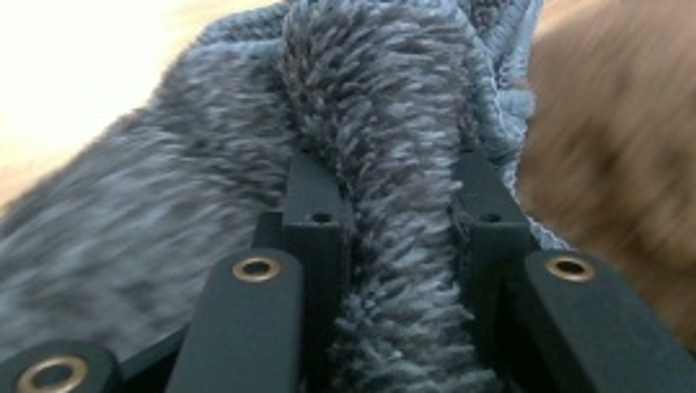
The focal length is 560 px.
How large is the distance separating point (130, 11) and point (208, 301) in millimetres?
282

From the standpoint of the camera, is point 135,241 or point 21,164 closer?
point 135,241

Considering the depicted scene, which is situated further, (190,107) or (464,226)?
(190,107)

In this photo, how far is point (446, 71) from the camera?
9.8 cm

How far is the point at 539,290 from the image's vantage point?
0.072 m

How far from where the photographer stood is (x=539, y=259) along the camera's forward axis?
0.258ft

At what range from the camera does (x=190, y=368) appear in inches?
2.32

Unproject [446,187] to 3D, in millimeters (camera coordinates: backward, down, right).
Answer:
(-93, -2, 16)

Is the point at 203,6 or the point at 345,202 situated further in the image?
the point at 203,6

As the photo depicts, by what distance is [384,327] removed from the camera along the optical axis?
0.274 feet

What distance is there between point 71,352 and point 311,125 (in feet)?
0.192

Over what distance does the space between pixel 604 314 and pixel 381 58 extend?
0.181ft

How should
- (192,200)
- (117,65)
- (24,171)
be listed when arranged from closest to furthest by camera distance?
(192,200) < (24,171) < (117,65)

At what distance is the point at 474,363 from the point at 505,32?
0.264 feet

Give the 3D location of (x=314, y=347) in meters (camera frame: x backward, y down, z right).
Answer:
(-0.085, 0.023, -0.005)

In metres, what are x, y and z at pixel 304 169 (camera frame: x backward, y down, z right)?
(-0.100, -0.005, -0.008)

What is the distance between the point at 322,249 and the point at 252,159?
3.5cm

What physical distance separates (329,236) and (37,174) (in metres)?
0.193

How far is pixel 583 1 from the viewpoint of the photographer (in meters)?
0.408

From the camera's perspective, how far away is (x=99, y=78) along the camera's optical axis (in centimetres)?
27.0

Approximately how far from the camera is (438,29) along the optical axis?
99 millimetres

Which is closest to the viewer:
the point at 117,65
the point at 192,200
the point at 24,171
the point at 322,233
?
the point at 322,233

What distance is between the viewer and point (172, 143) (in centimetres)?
11.1
